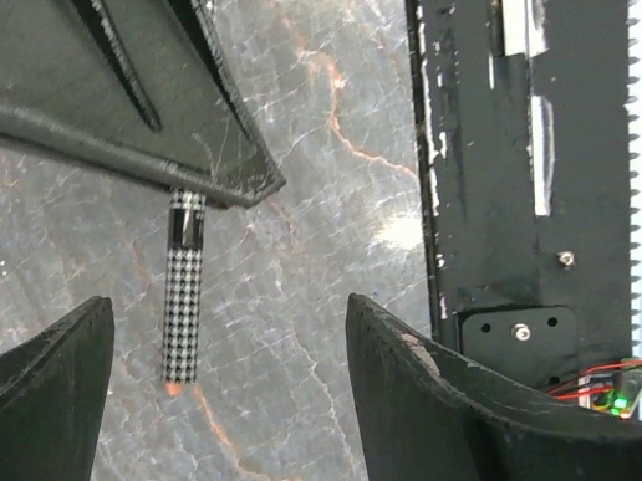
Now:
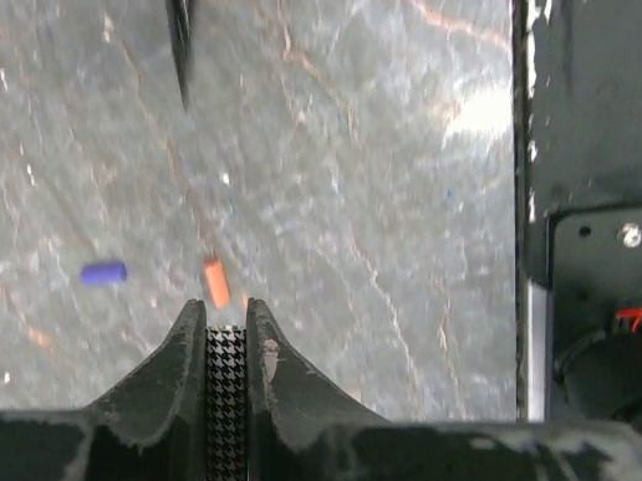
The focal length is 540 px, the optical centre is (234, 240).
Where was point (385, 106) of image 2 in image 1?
[320, 219]
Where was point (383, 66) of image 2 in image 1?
[318, 187]
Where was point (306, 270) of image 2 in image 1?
[253, 361]
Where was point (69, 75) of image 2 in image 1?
[49, 182]
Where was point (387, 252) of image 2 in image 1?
[325, 345]
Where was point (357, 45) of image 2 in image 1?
[297, 169]
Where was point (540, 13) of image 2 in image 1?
[438, 152]
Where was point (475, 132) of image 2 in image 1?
[394, 243]
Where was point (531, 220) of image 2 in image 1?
[444, 318]
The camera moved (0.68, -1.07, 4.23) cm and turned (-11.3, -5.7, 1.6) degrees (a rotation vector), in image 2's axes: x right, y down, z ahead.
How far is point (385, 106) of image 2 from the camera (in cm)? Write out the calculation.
In image 1: (320, 219)
Lens distortion: small
Without the rotation = (320, 219) rotated by (11.3, 5.7, -1.6) degrees = (377, 105)
Shift in x = 377 - 385 = -8 px, too small to triangulate
Depth ≈ 29.1 cm
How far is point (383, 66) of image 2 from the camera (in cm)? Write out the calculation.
In image 1: (318, 187)
Lens distortion: small
Without the rotation = (318, 187) rotated by (11.3, 5.7, -1.6) degrees = (376, 70)
Shift in x = 376 - 383 = -7 px, too small to triangulate
Depth ≈ 28.2 cm
